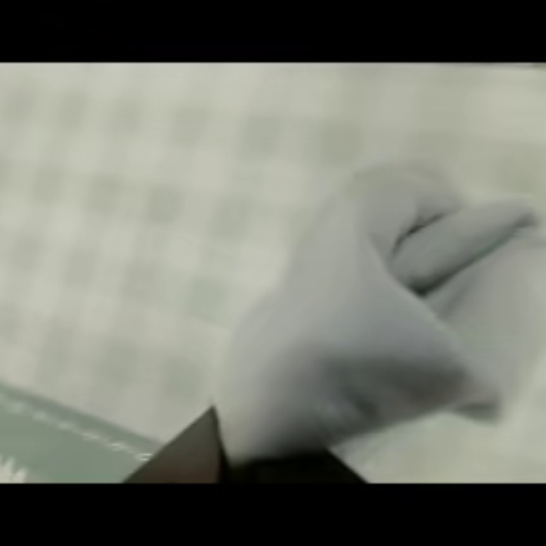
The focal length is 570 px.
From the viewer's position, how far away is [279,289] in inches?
20.28

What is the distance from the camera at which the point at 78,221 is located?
609 millimetres

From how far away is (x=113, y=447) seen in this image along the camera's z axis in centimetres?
55.1

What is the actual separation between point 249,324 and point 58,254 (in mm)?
240

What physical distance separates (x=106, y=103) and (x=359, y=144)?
0.938ft

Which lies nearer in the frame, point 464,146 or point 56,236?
point 464,146

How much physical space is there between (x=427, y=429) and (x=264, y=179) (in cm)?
25.9

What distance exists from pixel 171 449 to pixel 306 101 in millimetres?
438

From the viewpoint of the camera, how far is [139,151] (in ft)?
1.947

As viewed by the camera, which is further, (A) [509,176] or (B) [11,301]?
(B) [11,301]

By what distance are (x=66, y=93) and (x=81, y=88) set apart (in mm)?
21

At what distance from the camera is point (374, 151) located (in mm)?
501

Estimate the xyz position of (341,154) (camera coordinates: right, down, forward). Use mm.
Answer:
(60, -103, 511)

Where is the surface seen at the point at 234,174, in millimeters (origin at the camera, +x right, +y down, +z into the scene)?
(-37, -94, 548)

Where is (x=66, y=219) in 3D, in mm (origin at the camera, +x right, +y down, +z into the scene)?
(-225, -59, 616)

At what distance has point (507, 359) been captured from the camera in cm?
43.8

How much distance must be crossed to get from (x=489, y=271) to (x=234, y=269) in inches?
8.58

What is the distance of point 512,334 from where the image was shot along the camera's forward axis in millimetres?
439

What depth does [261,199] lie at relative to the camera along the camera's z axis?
1.752 ft

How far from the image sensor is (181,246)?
0.559 m
